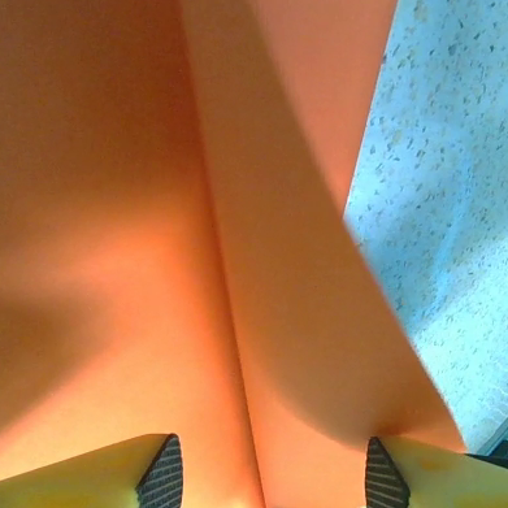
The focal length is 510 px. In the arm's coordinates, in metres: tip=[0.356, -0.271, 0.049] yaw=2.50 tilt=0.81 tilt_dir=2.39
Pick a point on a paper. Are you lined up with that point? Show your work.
Paper: pixel (85, 221)
Spot straight below the gripper: (157, 366)
Offset right in the picture ~ -0.010 m
Offset up in the picture ~ 0.040 m
Picture right, in the arm's axes = (cos(yaw), sin(yaw)) = (cos(2.50), sin(2.50)) = (-0.801, 0.598)
Picture up, in the arm's axes = (-sin(yaw), cos(yaw)) = (-0.598, -0.801)
Move = offset right * picture right + offset up * picture up = -0.010 * (-0.801, 0.598) + 0.040 * (-0.598, -0.801) = (-0.016, -0.038) m
Target = tip + move = (0.356, -0.271) + (-0.016, -0.038) = (0.340, -0.309) m
Distance to move = sqrt((-0.016)**2 + (-0.038)**2) = 0.041 m
Lined up (within 0.02 m)? 0.041 >= 0.02, so no
